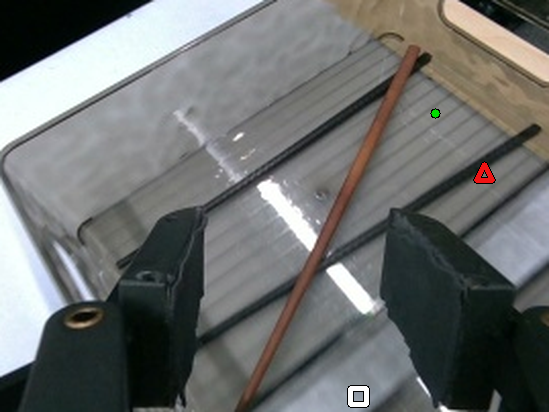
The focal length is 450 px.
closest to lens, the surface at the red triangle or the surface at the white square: The surface at the white square
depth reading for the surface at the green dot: 11.1 in
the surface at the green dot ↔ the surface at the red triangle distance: 1.9 in
